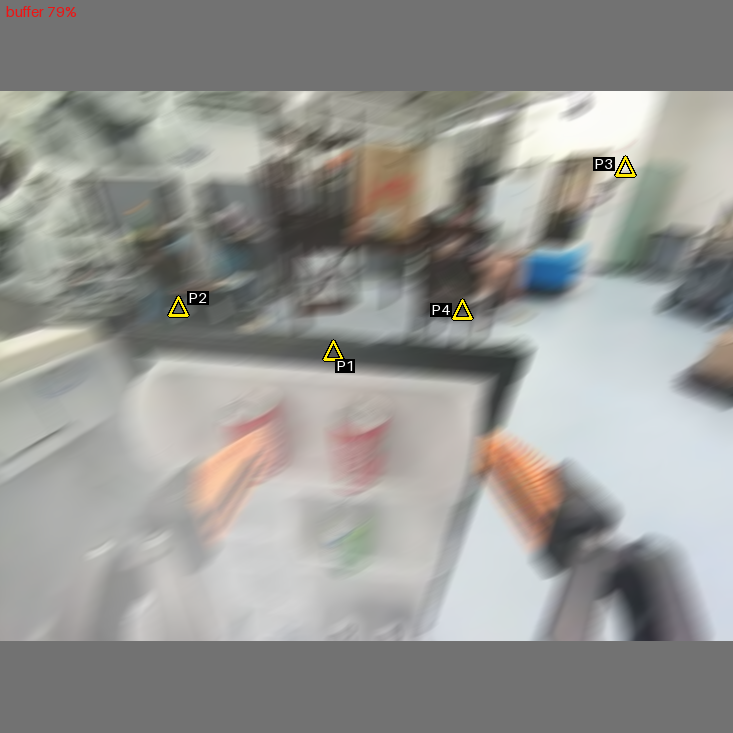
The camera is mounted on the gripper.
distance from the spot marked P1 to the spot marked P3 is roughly 7443 mm
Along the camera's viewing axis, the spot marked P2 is 1216 mm out.
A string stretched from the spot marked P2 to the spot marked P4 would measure 1534 mm.
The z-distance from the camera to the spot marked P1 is 294 mm.
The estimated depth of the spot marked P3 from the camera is 4798 mm.
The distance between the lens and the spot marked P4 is 1749 mm.
